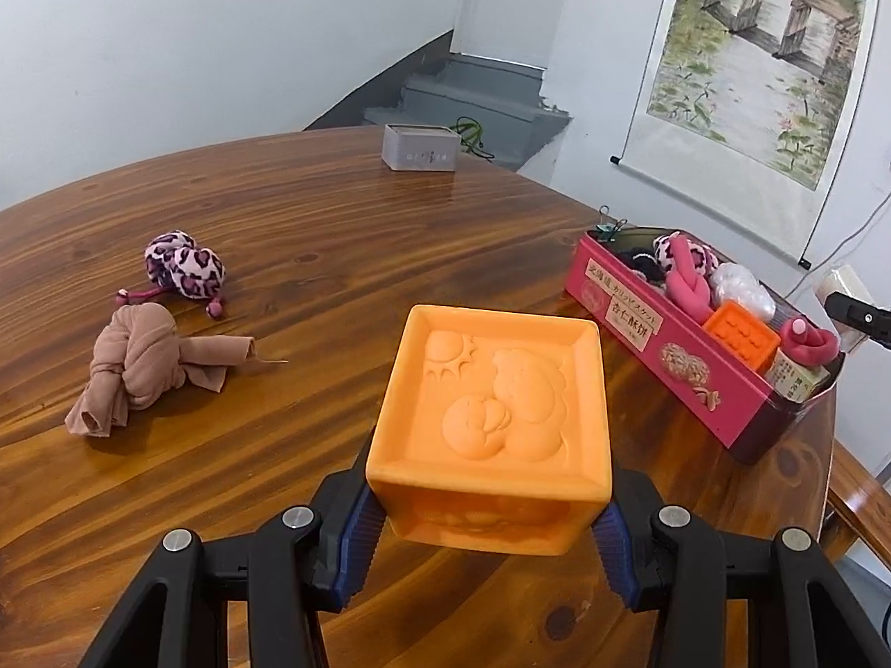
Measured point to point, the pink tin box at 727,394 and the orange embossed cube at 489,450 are 23.9 centimetres apart.
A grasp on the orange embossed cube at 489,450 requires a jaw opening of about 5.2 centimetres.
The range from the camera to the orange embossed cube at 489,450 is 8.9 centimetres.
